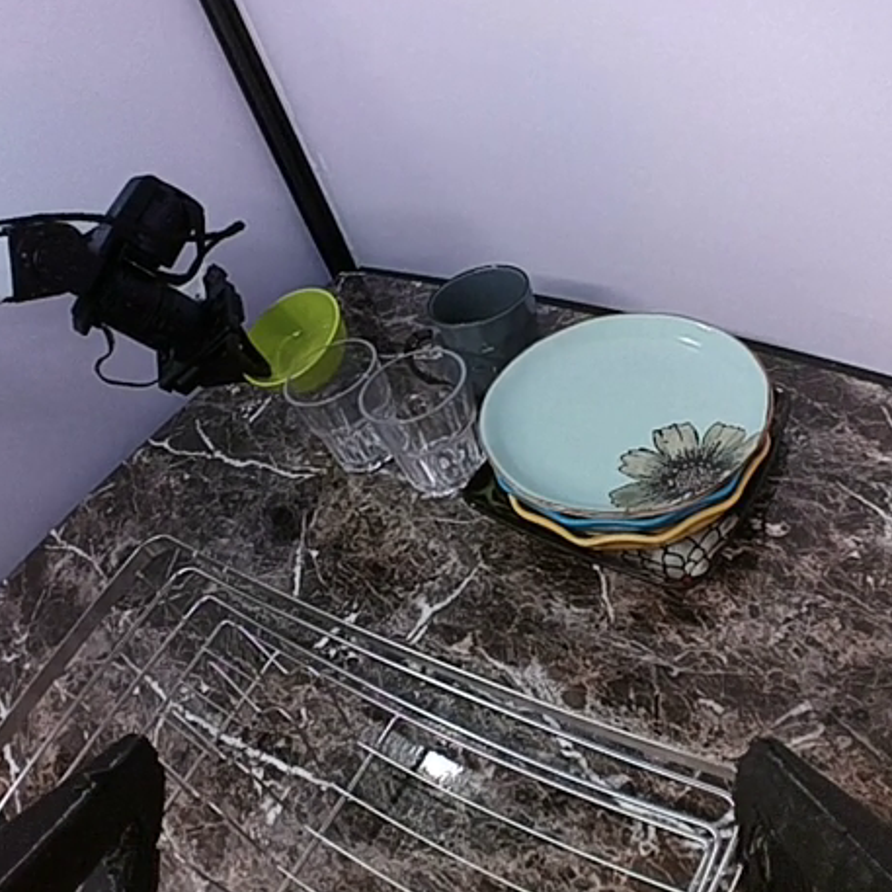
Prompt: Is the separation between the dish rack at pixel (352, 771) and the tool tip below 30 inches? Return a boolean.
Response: true

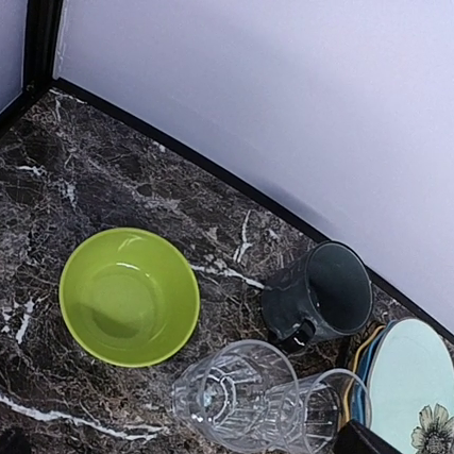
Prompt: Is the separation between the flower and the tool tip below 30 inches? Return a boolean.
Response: true

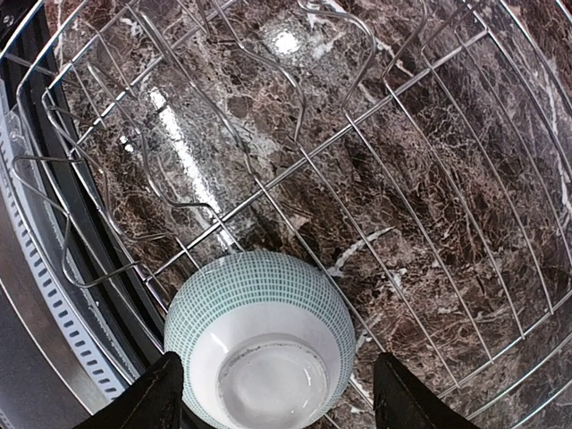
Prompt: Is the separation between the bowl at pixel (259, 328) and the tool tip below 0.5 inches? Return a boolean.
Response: false

